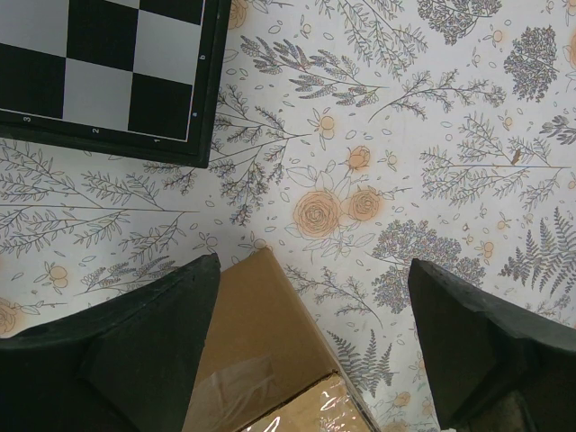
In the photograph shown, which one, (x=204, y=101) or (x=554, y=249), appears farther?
(x=554, y=249)

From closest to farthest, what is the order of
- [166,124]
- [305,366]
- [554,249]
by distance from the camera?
[305,366] < [166,124] < [554,249]

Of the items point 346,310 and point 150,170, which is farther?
point 346,310

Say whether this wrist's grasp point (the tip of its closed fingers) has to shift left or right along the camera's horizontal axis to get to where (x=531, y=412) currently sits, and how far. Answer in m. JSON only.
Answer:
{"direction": "right", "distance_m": 0.032}

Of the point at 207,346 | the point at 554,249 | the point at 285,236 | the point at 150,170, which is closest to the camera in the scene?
the point at 207,346

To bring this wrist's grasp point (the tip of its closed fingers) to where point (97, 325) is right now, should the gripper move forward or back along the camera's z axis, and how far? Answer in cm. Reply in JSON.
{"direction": "back", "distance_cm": 6.5}

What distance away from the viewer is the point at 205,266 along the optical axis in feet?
0.453

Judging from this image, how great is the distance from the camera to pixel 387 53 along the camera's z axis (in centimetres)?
29.3

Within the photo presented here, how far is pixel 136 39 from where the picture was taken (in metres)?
0.237

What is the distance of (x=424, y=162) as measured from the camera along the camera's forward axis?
32.2cm

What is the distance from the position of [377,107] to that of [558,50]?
0.595ft

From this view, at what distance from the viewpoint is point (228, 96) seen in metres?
0.276

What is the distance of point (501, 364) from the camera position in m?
0.072

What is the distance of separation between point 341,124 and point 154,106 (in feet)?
0.442

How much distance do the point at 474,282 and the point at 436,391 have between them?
0.291 m

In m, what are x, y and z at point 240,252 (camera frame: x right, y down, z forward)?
(-0.036, 0.029, 0.307)

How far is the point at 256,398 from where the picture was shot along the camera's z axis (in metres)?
0.165

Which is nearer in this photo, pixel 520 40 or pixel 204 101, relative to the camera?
pixel 204 101

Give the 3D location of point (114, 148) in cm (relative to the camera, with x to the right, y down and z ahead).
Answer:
(-10.8, -4.2, 25.1)

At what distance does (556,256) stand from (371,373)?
9.05 inches

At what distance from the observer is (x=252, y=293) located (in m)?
0.248

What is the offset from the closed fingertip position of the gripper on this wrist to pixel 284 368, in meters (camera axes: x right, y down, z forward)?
(-0.010, 0.048, 0.023)

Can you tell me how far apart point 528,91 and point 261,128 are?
0.241 m

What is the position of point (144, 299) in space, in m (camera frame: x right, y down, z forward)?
(-0.036, 0.021, 0.100)

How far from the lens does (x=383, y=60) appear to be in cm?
29.3

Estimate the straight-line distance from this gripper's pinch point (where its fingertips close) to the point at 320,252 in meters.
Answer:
0.174

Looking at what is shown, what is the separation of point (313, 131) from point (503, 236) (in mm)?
218
